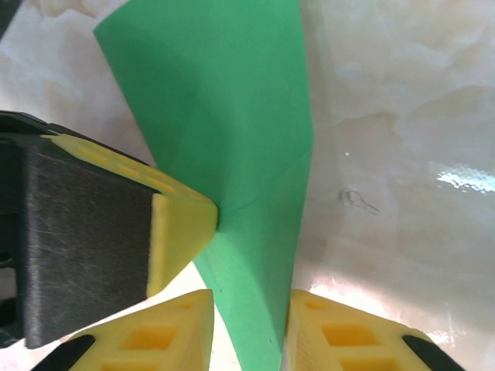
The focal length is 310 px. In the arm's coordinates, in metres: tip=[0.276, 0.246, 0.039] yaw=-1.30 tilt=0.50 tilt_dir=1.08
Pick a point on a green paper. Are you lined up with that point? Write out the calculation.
Green paper: pixel (210, 71)
Where the gripper would land: (276, 270)
Error right in the picture ≈ -0.026 m
Error up in the picture ≈ 0.079 m
Picture right, in the arm's axes = (cos(yaw), sin(yaw)) = (cos(-1.30), sin(-1.30)) = (0.267, -0.964)
Picture up, in the arm's axes = (-sin(yaw), cos(yaw)) = (0.964, 0.267)
Move = error right * picture right + error up * picture up = -0.026 * (0.267, -0.964) + 0.079 * (0.964, 0.267) = (0.069, 0.046) m
Goal = tip + move = (0.276, 0.246) + (0.069, 0.046) = (0.345, 0.292) m
Length of the move = sqrt(0.069^2 + 0.046^2) = 0.083 m
Lined up (within 0.02 m)? 0.083 >= 0.02, so no
